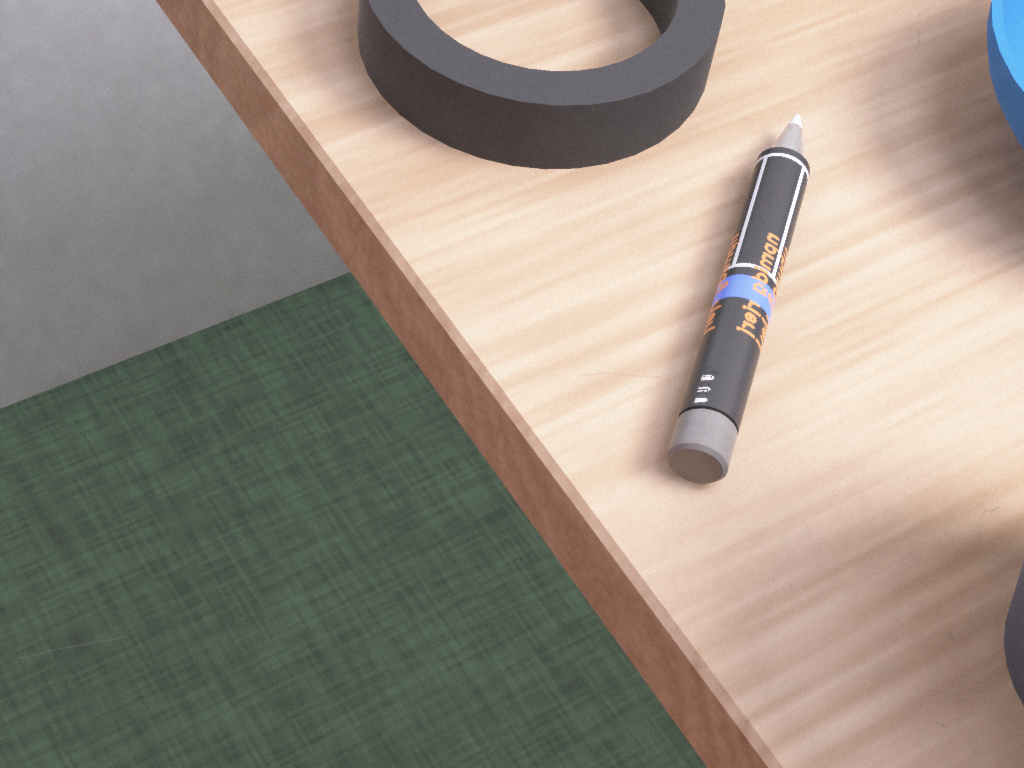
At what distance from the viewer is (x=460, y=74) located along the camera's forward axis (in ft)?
1.61

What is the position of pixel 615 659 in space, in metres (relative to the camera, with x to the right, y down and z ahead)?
(0.062, 0.165, 1.117)

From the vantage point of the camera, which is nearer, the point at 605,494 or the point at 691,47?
the point at 605,494

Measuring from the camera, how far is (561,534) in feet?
1.50

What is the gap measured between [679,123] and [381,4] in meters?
0.09

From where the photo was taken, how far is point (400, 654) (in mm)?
1104

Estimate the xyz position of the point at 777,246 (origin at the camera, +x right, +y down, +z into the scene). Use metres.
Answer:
(0.068, -0.035, 0.481)

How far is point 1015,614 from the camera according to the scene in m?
0.42

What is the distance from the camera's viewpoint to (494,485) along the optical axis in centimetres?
118.4

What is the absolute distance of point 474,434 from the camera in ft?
1.58

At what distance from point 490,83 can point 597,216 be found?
0.149 feet

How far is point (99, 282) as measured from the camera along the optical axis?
114.2 cm

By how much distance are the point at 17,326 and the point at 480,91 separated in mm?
705

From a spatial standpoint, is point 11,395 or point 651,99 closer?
point 651,99

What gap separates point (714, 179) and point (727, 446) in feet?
0.33

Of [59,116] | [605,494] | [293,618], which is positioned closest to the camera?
[605,494]

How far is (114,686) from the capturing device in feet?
3.51
